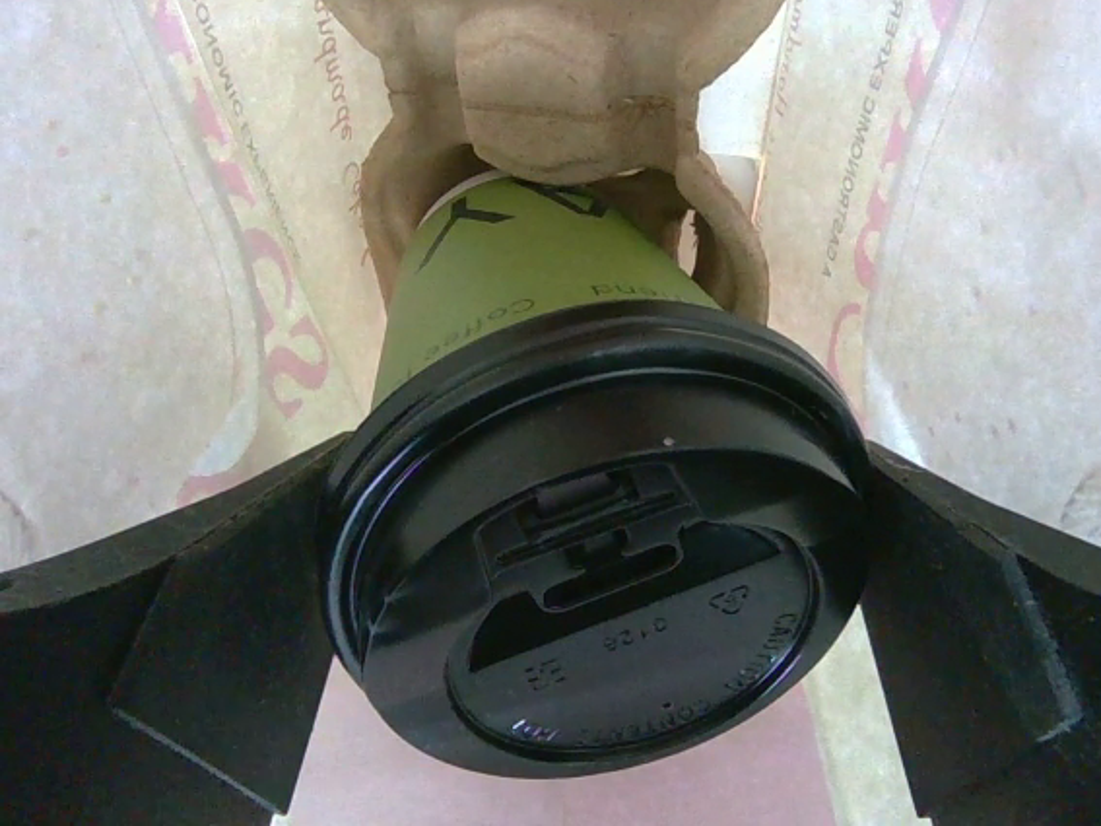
Input: Would a 14 centimetres slot accommodate the black lid widthwise? Yes or no?
Output: Yes.
Input: How far into the scene is the black lid, counting from the camera (cm)?
Output: 9.6
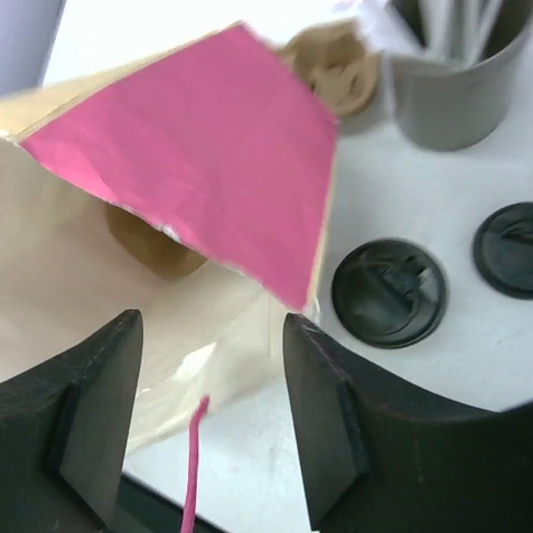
Input: How far into the scene is the black lid at x=390, y=293, counting from the camera (cm)?
Output: 34.1
